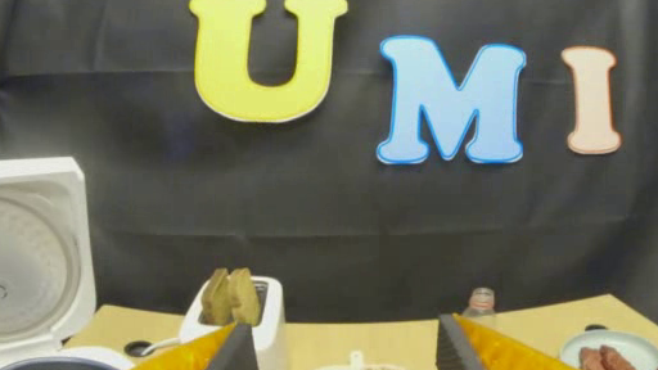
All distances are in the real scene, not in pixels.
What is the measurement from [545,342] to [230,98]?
91.3 centimetres

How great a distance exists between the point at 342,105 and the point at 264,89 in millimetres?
180

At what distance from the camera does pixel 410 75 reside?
89.6 cm

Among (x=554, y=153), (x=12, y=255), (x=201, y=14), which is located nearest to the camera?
(x=12, y=255)

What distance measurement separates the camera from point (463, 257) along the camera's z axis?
98.8 cm

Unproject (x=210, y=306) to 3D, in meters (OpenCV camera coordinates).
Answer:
(-0.177, 0.208, 0.572)

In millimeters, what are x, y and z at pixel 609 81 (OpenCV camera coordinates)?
(799, -317, 933)

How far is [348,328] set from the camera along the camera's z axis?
0.853m

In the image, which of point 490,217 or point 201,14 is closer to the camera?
point 201,14

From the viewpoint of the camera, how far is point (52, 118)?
2.671ft

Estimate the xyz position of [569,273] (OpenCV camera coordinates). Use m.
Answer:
(0.686, 0.302, 1.011)

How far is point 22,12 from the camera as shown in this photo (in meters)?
0.750

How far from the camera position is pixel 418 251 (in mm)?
979

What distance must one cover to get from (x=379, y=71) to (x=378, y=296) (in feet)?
2.041

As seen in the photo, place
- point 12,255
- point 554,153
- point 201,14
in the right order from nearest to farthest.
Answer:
point 12,255, point 201,14, point 554,153

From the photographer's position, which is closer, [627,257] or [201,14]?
[201,14]

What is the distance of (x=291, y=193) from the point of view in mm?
922

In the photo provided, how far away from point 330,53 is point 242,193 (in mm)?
409

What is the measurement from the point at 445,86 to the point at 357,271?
545mm

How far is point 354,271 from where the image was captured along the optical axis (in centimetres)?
97.8

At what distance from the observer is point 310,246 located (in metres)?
0.953

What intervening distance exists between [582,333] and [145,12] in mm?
1255

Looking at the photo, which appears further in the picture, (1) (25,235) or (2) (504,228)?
(2) (504,228)
